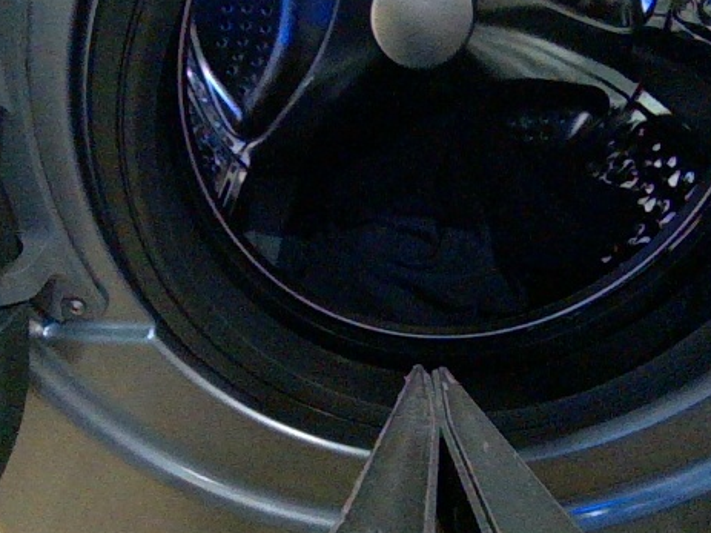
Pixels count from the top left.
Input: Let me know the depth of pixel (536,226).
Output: 51.4 centimetres or so.
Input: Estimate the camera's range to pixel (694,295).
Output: It's 36.1 centimetres away.
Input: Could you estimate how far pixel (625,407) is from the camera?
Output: It's roughly 37.8 centimetres from the lens.
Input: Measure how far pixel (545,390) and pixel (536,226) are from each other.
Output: Roughly 16.5 centimetres in a straight line.
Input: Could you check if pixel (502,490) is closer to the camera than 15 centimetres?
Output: Yes.
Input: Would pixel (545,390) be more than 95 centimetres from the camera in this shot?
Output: No.
